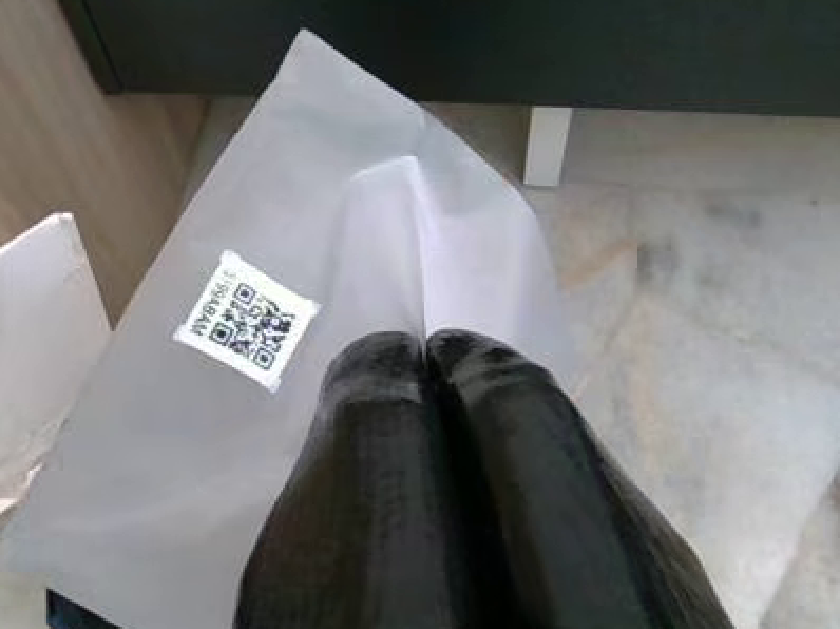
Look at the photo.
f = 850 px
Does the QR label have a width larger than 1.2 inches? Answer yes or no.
no
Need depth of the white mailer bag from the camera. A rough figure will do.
approximately 5 inches
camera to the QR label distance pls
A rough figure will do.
approximately 5 inches
